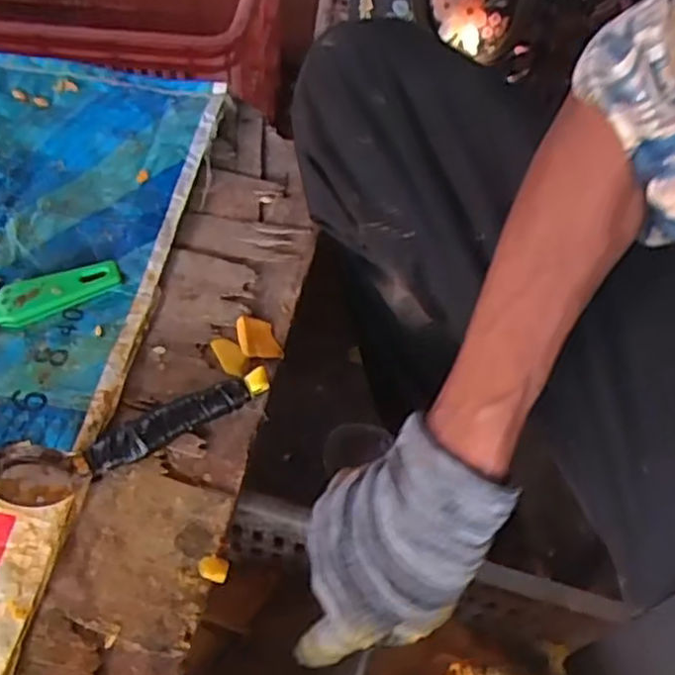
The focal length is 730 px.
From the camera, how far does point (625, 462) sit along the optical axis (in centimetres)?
38.6

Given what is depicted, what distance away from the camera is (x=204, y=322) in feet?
1.575

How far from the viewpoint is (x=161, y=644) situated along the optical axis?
363mm

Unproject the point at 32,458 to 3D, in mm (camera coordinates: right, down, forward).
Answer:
(-169, 67, 394)

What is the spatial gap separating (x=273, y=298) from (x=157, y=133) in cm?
17.1

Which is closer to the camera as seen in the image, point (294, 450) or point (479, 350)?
point (479, 350)

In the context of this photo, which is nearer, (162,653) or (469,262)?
(162,653)

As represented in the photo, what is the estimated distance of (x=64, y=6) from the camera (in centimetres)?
107.9

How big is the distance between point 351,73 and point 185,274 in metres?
0.171

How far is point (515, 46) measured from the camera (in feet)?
2.333

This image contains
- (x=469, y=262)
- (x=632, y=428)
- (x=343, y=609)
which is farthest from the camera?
(x=469, y=262)

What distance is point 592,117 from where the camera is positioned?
365mm

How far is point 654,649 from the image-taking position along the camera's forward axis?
36.1cm

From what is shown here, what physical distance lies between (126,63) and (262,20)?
0.207m

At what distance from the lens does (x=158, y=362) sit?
0.459 m

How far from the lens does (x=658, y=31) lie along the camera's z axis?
34.4 centimetres

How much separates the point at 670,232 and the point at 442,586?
0.204 metres

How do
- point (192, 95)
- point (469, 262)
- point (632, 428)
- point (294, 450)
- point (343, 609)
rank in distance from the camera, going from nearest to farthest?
point (343, 609) → point (632, 428) → point (469, 262) → point (192, 95) → point (294, 450)

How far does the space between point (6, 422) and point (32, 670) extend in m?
0.143

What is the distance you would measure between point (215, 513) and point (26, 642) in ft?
0.378

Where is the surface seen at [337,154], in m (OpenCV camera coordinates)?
(0.000, -0.121, 0.493)

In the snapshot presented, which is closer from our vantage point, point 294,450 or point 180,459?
point 180,459

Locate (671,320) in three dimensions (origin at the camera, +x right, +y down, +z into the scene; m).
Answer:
(0.175, -0.009, 0.397)
